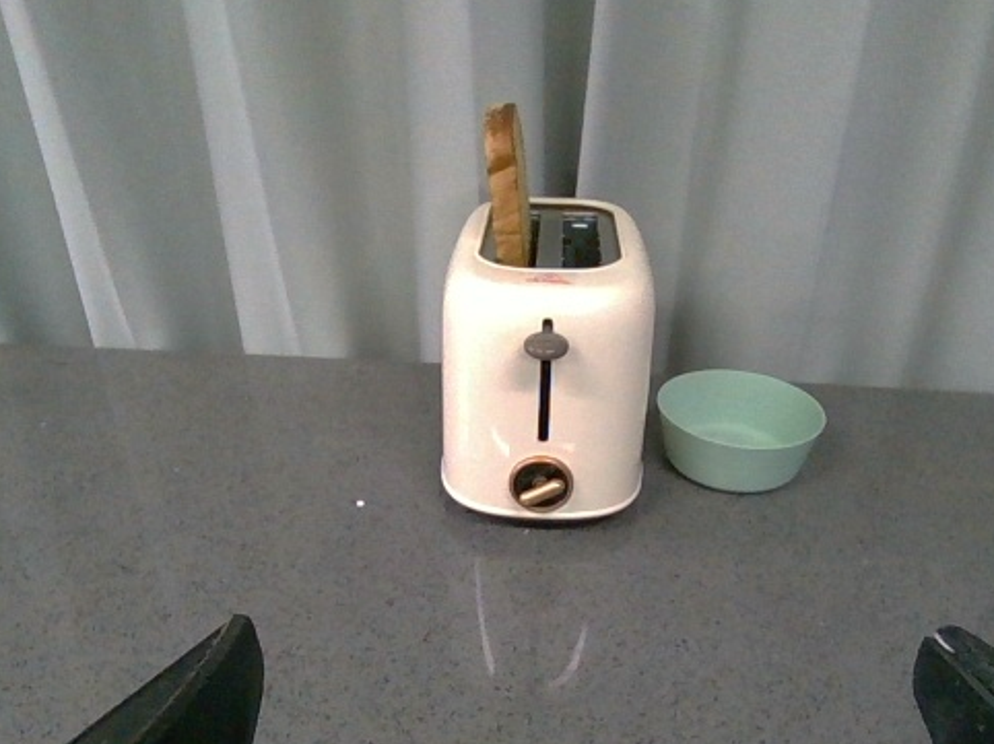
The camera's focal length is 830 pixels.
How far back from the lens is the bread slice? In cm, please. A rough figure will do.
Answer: 49cm
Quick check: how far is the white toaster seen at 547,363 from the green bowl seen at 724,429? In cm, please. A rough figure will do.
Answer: 24cm
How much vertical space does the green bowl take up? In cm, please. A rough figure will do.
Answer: 5cm
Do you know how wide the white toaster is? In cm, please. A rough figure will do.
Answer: 12cm
